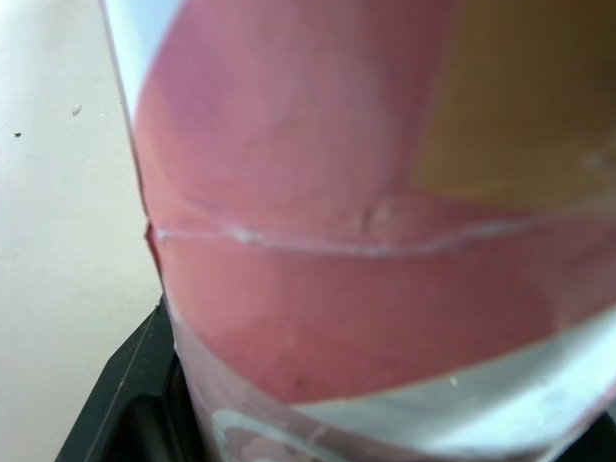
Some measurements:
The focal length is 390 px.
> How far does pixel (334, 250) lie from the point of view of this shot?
0.068 m
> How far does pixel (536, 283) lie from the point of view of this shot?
0.072 m
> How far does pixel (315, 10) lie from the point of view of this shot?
0.069 m
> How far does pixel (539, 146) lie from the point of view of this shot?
0.080 m
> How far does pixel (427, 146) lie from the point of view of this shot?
0.075 m
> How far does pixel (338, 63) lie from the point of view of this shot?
0.071 m
